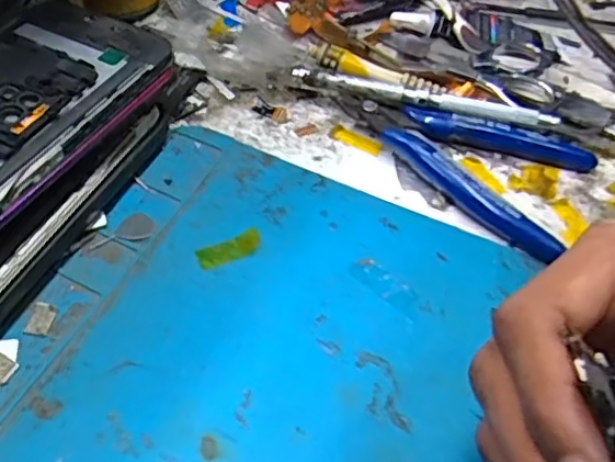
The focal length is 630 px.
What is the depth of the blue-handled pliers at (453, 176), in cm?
30.0
